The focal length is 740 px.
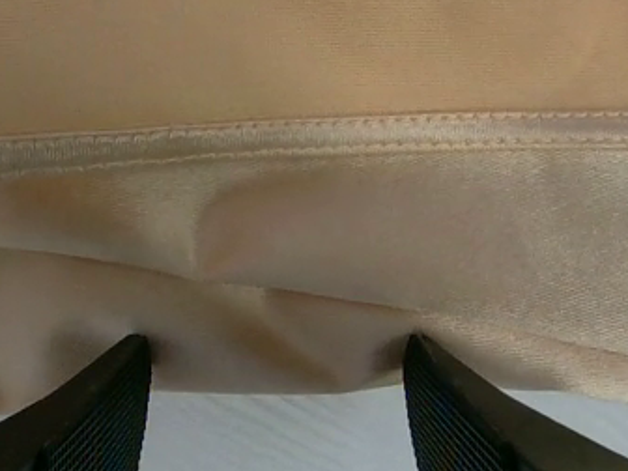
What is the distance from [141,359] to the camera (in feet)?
0.458

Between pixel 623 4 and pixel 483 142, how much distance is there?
0.118 ft

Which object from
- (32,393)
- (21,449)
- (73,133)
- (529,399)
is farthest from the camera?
(529,399)

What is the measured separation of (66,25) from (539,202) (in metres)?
0.089

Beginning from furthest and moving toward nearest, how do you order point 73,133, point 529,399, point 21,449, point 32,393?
point 529,399 > point 32,393 > point 73,133 > point 21,449

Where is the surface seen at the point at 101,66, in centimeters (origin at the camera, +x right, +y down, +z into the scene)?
(-3.6, -2.8, 12.4)

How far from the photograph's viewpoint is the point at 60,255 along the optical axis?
13.8 centimetres

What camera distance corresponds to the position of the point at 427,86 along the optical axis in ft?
0.436

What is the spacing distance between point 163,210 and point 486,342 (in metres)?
0.067

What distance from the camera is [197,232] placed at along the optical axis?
13.5 cm

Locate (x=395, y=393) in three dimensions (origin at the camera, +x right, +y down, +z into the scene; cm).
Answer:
(1.9, 3.8, 17.5)

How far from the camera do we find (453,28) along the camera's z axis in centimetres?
13.3

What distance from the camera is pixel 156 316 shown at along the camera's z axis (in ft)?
0.469

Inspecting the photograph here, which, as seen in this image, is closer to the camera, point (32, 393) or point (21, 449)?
point (21, 449)

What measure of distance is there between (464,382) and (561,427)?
22mm

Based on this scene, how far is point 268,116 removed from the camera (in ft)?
0.419

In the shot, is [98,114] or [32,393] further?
[32,393]

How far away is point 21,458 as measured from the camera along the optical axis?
0.085m

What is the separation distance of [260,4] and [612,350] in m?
0.092

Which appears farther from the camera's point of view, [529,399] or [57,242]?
[529,399]

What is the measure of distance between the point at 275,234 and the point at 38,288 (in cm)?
4.7

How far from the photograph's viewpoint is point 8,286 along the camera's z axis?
0.138 meters

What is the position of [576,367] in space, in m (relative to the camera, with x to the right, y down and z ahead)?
(0.052, 0.026, 0.145)
